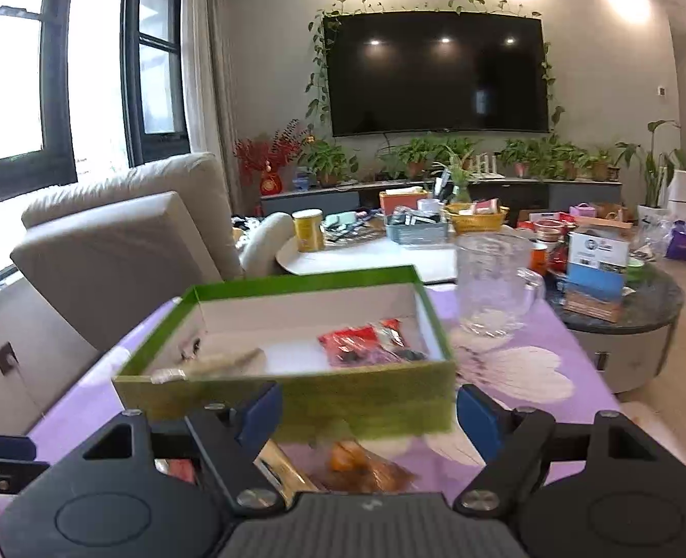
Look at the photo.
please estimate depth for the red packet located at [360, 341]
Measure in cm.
Around 35.7 centimeters
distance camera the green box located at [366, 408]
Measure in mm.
Around 258 millimeters
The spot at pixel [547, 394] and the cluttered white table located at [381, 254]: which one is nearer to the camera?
The spot at pixel [547, 394]
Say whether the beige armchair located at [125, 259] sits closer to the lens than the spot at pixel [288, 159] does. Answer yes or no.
Yes
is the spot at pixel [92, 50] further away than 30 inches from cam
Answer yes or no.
Yes
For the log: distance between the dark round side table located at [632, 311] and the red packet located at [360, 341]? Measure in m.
Around 0.760 meters
